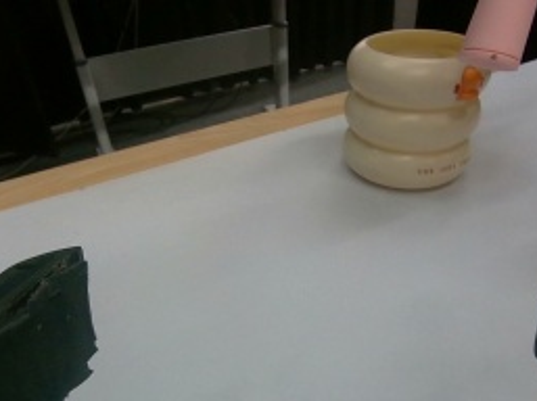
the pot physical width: 3.8 inches
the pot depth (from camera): 12.5 inches
